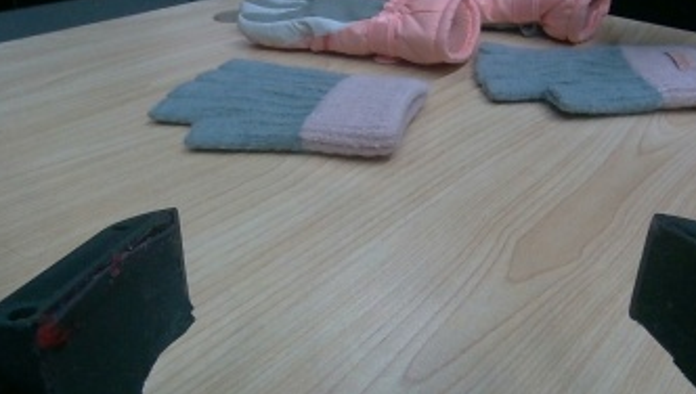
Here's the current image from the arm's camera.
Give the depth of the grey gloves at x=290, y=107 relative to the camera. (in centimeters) Estimated at 26.8 centimeters.
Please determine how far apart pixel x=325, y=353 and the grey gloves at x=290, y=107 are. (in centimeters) Roughly 16.0 centimeters.
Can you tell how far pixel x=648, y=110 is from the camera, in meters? I'd say 0.269 meters.
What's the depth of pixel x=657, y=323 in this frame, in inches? Roughly 3.1 inches.
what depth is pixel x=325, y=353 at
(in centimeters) Somewhere near 14.7 centimeters.
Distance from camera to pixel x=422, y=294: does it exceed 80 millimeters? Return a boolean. True
